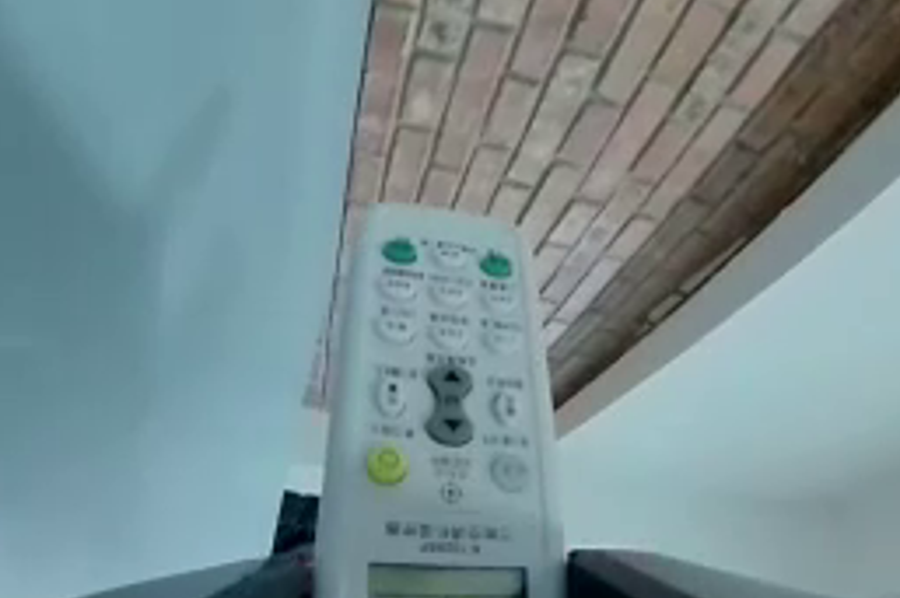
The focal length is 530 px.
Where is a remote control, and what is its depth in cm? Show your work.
Location: (432, 501)
Endpoints: (321, 499), (555, 517)
Size in the image = sqrt((555 - 321)^2 + (517 - 499)^2) = 235 px
Actual size: about 4.4 cm
Depth = focal length * actual size / size in the image = 530 * 4.4 / 235 = 9.9 cm
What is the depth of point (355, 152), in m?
0.762
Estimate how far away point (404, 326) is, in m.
0.105
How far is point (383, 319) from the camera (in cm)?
10.5
